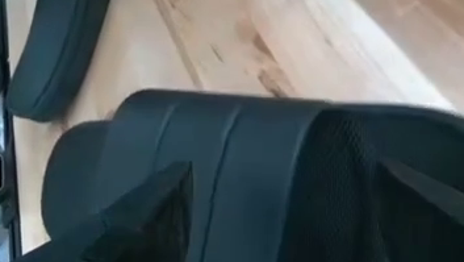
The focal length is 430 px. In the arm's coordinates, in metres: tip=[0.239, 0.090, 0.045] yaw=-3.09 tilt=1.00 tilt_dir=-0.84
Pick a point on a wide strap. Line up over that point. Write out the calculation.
Wide strap: at (272, 194)
Spot straight below the gripper: (340, 187)
Error right in the image: about -0.013 m
Error up in the image: about -0.002 m
Image right, in the arm's axes = (cos(yaw), sin(yaw)) = (cos(-3.09), sin(-3.09)) = (-0.999, -0.052)
Image up, in the arm's axes = (-sin(yaw), cos(yaw)) = (0.052, -0.999)
Move = error right * image right + error up * image up = -0.013 * (-0.999, -0.052) + (-0.002) * (0.052, -0.999) = (0.013, 0.003) m
New position = tip + move = (0.239, 0.090) + (0.013, 0.003) = (0.252, 0.093) m
Length of the move = sqrt(0.013^2 + 0.003^2) = 0.013 m
Lined up before the move (within 0.02 m)? 0.013 < 0.02, so yes
